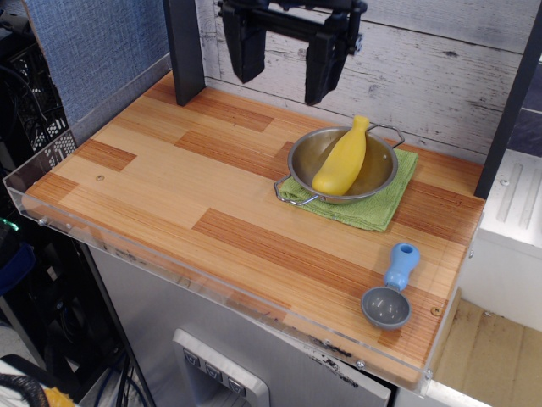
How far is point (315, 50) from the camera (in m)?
0.30
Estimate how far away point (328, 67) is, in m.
0.31
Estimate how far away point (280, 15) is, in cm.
32.0
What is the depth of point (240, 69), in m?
0.35
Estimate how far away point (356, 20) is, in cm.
29.1
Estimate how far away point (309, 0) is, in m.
0.29
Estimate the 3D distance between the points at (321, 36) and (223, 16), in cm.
8.0
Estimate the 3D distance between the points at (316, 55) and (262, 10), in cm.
5.2
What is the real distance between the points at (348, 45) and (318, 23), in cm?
2.7
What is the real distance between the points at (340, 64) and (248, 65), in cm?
6.4
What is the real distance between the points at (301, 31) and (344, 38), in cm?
2.9
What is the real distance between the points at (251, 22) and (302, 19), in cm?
3.4
